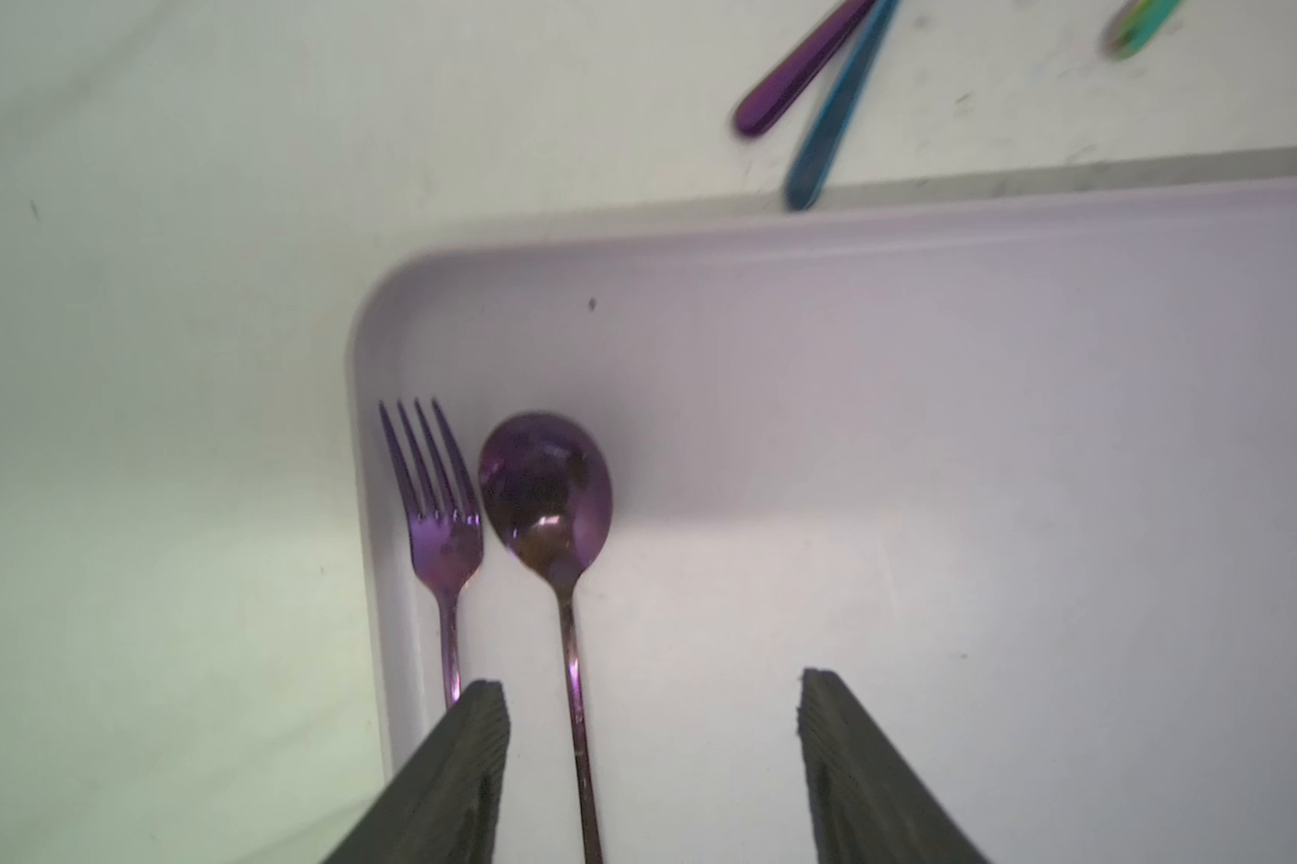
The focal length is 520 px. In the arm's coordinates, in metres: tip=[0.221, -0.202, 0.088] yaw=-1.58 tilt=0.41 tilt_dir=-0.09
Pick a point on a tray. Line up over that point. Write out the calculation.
Tray: at (972, 439)
Where the gripper would land: (610, 558)
Offset right in the image ≈ 0.111 m
Offset up in the image ≈ 0.034 m
Image right, in the arm's axes = (cos(yaw), sin(yaw)) = (cos(-1.58), sin(-1.58)) = (-0.009, -1.000)
Image up, in the arm's axes = (-sin(yaw), cos(yaw)) = (1.000, -0.009)
Move = offset right × image right + offset up × image up = 0.111 × (-0.009, -1.000) + 0.034 × (1.000, -0.009) = (0.033, -0.111) m
New position = tip + move = (0.221, -0.202) + (0.033, -0.111) = (0.254, -0.313) m
Distance to move = √(0.033² + (-0.111)²) = 0.116 m
Lined up to begin with (within 0.02 m)? 0.116 ≥ 0.02, so no
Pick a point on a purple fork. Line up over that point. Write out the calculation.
Purple fork: at (445, 529)
Where the gripper would land: (610, 558)
Offset right in the image ≈ -0.050 m
Offset up in the image ≈ 0.012 m
Image right, in the arm's axes = (cos(yaw), sin(yaw)) = (cos(-1.58), sin(-1.58)) = (-0.009, -1.000)
Image up, in the arm's axes = (-sin(yaw), cos(yaw)) = (1.000, -0.009)
Move = offset right × image right + offset up × image up = -0.050 × (-0.009, -1.000) + 0.012 × (1.000, -0.009) = (0.012, 0.050) m
New position = tip + move = (0.221, -0.202) + (0.012, 0.050) = (0.233, -0.152) m
Distance to move = √(0.012² + 0.050²) = 0.051 m
Lined up to begin with (within 0.02 m)? 0.051 ≥ 0.02, so no
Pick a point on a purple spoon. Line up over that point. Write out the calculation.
Purple spoon: at (763, 106)
Where the gripper would land: (610, 558)
Offset right in the image ≈ 0.046 m
Offset up in the image ≈ 0.127 m
Image right, in the arm's axes = (cos(yaw), sin(yaw)) = (cos(-1.58), sin(-1.58)) = (-0.009, -1.000)
Image up, in the arm's axes = (-sin(yaw), cos(yaw)) = (1.000, -0.009)
Move = offset right × image right + offset up × image up = 0.046 × (-0.009, -1.000) + 0.127 × (1.000, -0.009) = (0.127, -0.047) m
New position = tip + move = (0.221, -0.202) + (0.127, -0.047) = (0.348, -0.249) m
Distance to move = √(0.127² + (-0.047)²) = 0.135 m
Lined up to begin with (within 0.02 m)? 0.135 ≥ 0.02, so no
